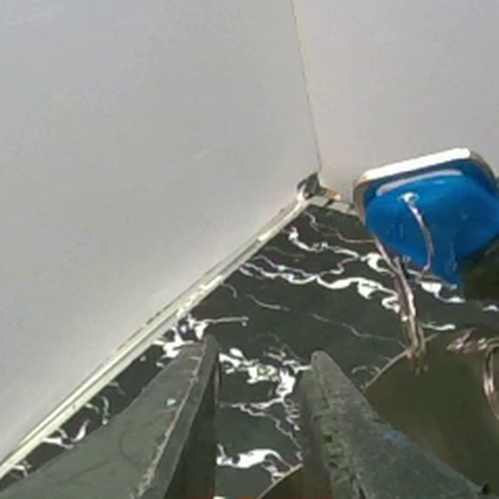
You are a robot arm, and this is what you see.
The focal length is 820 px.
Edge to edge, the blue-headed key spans 0.024 metres.
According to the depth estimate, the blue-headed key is 0.141 metres from the camera.
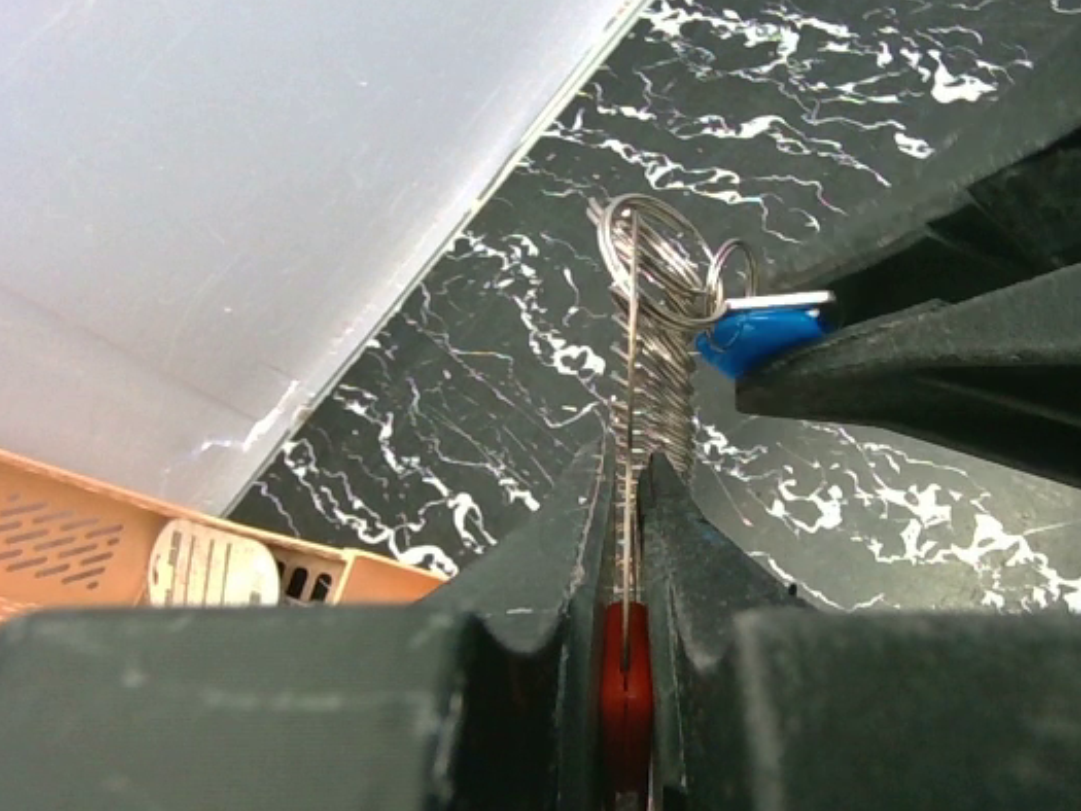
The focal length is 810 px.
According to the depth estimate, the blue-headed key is 0.142 metres from the camera.
